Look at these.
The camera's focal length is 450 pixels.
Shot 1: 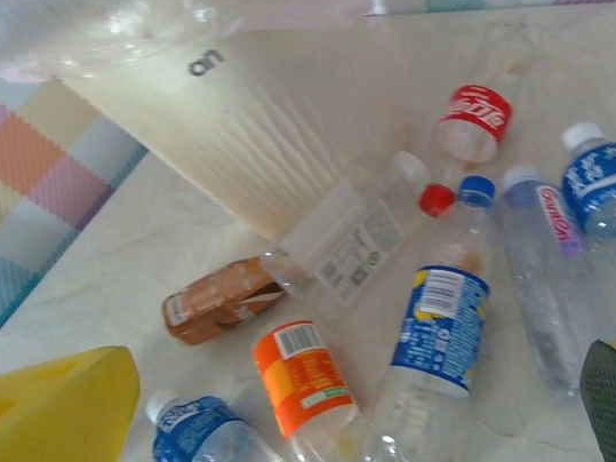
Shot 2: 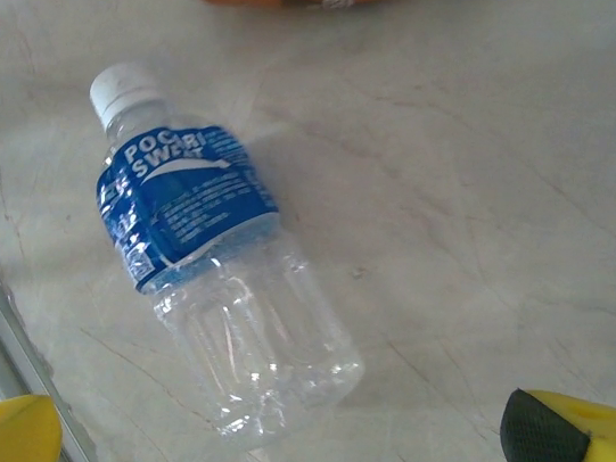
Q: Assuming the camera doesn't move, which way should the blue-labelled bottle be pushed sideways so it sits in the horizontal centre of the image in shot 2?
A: Right.
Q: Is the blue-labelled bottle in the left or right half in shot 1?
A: Right.
